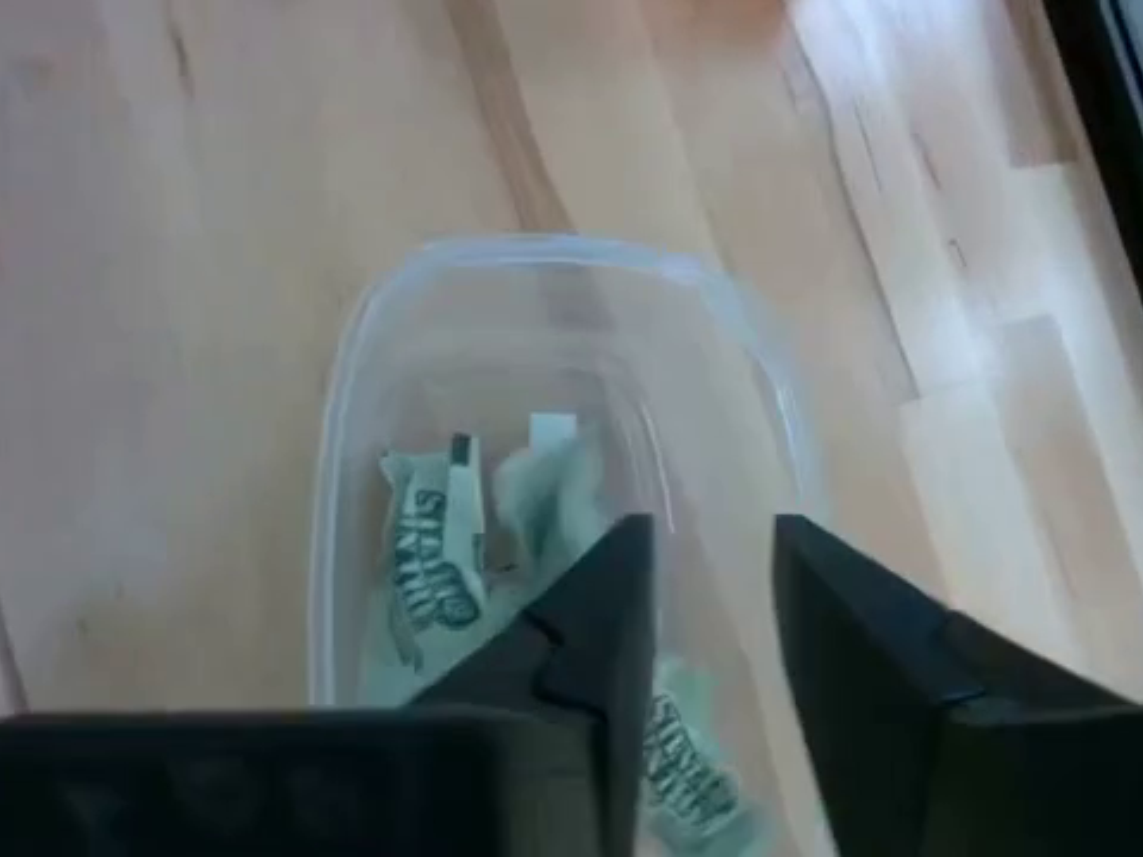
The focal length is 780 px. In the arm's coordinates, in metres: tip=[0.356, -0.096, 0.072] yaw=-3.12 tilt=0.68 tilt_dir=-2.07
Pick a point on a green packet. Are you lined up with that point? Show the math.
Green packet: at (701, 817)
Spot straight below the gripper: (570, 573)
Error right in the image ≈ 0.020 m
Error up in the image ≈ -0.049 m
Image right, in the arm's axes = (cos(yaw), sin(yaw)) = (cos(-3.12), sin(-3.12)) = (-1.000, -0.022)
Image up, in the arm's axes = (-sin(yaw), cos(yaw)) = (0.022, -1.000)
Move = error right · image right + error up · image up = 0.020 · (-1.000, -0.022) + (-0.049) · (0.022, -1.000) = (-0.021, 0.049) m
New position = tip + move = (0.356, -0.096) + (-0.021, 0.049) = (0.335, -0.047) m
Length of the move = √((-0.021)² + 0.049²) = 0.053 m
Lined up (within 0.02 m)? 0.053 ≥ 0.02, so no
